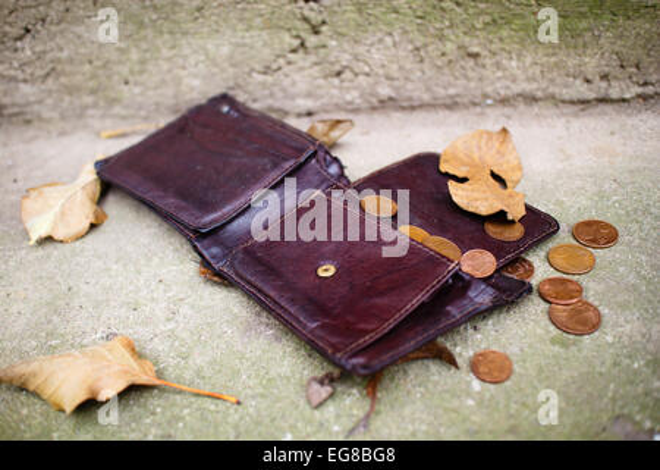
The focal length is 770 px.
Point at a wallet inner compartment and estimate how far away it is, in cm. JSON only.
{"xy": [346, 290], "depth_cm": 30.9}
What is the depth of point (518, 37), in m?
0.42
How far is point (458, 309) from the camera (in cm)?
30.2
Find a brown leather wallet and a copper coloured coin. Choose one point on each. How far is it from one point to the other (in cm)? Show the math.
Brown leather wallet: pixel (286, 270), depth ≈ 32.2 cm
Copper coloured coin: pixel (575, 317), depth ≈ 31.1 cm
Offset across the image ≈ 11.9 cm
Depth offset = 32.2 − 31.1 = 1.1 cm
Straight-line distance = √(offset across the image² + depth offset²) = √(11.9² + 1.1²) = 12.0 cm
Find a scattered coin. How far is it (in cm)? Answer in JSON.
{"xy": [571, 259], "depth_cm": 33.6}
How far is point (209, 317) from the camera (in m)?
0.33
